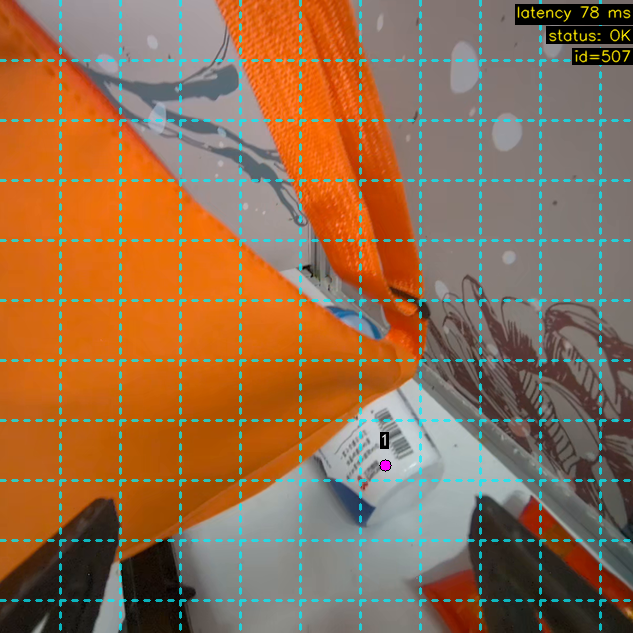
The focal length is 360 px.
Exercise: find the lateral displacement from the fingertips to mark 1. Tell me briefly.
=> Probably 50 mm to the right.
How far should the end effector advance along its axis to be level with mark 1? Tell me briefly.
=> Mark 1: 76 mm.
